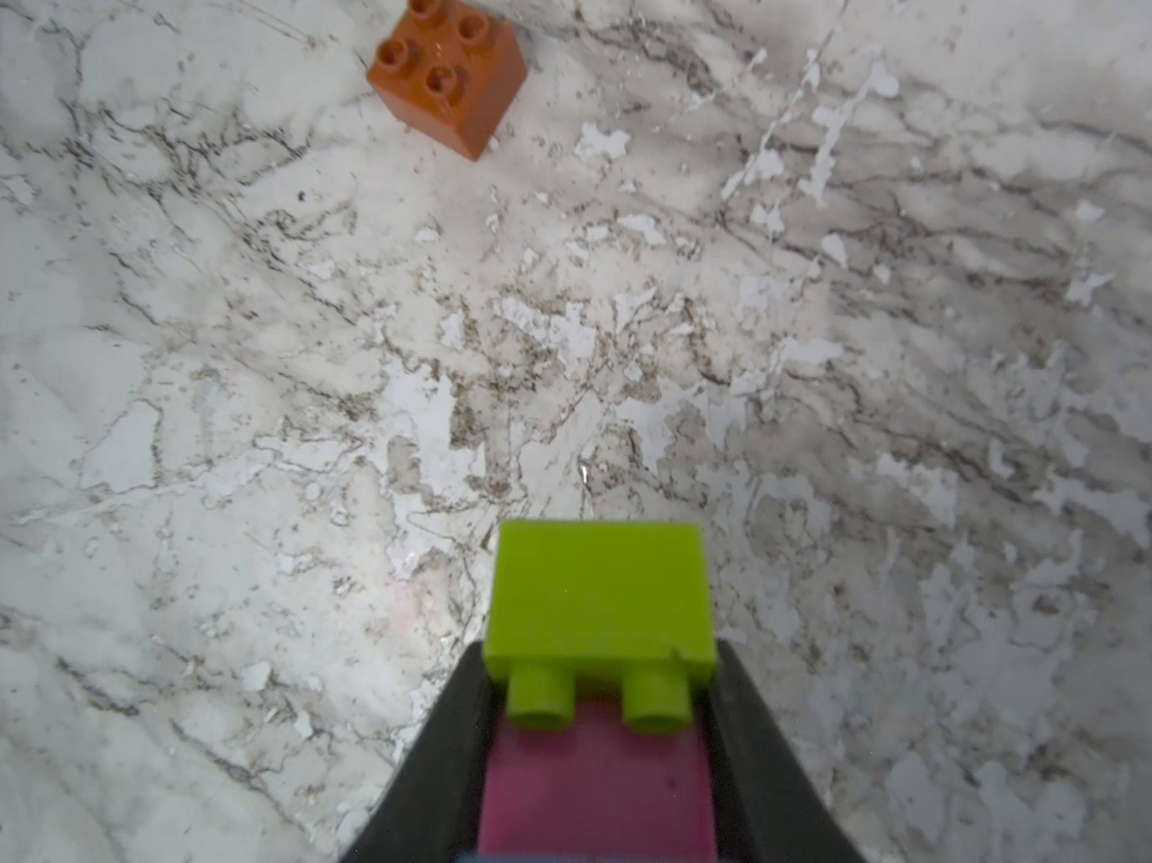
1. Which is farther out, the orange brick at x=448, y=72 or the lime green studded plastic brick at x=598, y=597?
orange brick
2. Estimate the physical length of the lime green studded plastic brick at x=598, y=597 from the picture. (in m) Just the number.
0.031
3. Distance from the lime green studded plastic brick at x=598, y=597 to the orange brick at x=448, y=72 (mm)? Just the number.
132
